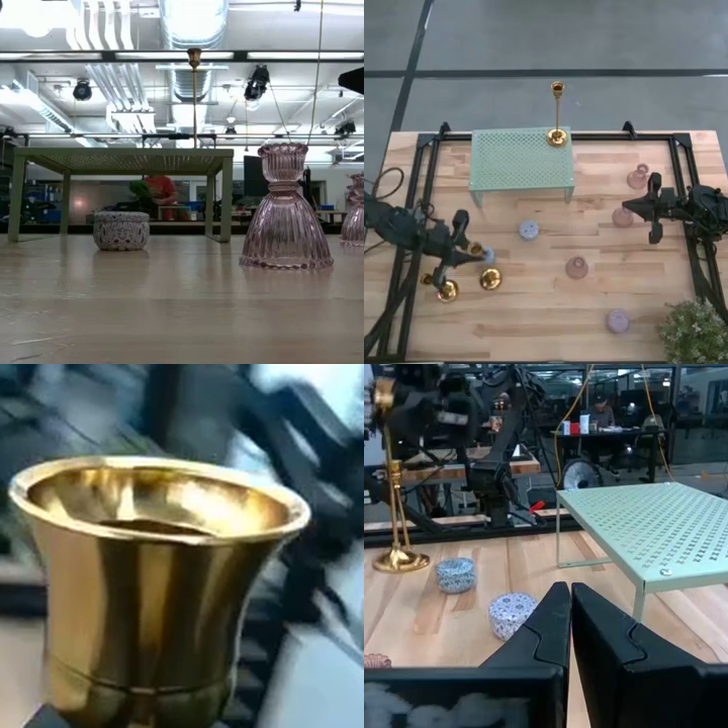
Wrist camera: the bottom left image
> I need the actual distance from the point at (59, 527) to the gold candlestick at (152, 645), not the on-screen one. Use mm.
17 millimetres
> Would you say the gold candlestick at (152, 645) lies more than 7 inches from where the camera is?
No
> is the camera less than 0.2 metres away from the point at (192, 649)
Yes
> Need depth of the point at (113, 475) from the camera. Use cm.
9.4 centimetres
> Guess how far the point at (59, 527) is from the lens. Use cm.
7.2 centimetres
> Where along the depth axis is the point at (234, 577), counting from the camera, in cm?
7.5 centimetres
